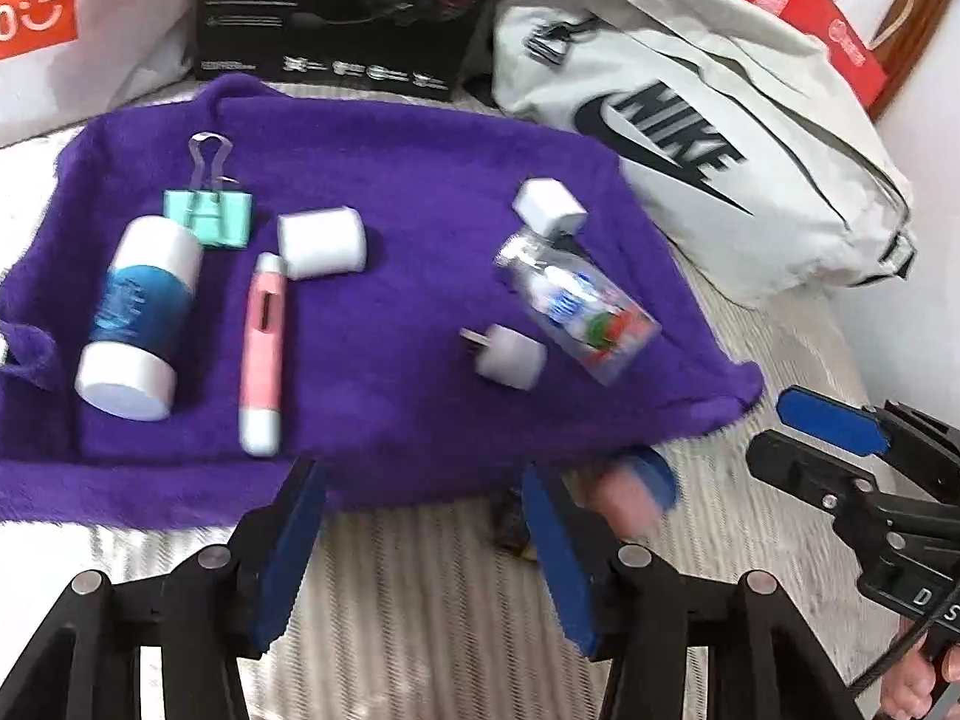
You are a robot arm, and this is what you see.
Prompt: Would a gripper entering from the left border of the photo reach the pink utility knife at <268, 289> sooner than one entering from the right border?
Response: yes

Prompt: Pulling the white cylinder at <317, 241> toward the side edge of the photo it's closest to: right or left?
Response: left

